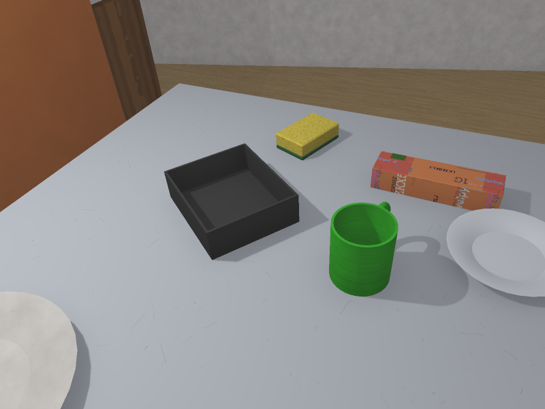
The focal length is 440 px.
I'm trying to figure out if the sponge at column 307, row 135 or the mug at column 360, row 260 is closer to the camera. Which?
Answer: The mug.
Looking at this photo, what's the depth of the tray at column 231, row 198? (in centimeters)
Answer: 65.9 centimeters.
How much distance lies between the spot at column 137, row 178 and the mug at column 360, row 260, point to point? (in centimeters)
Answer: 40.9 centimeters.
